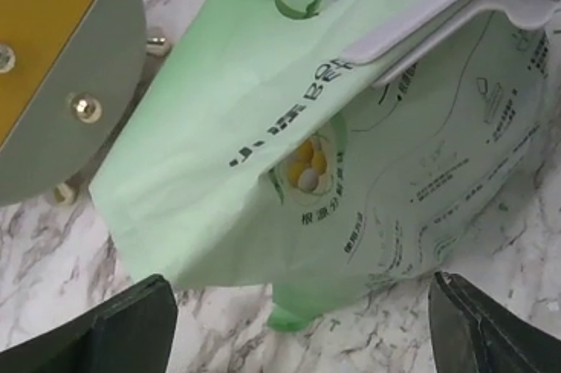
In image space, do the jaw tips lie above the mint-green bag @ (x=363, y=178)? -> no
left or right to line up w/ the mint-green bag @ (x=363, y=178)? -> right
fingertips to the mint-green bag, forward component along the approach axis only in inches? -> 3.5
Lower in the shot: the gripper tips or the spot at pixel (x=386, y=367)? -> the spot at pixel (x=386, y=367)
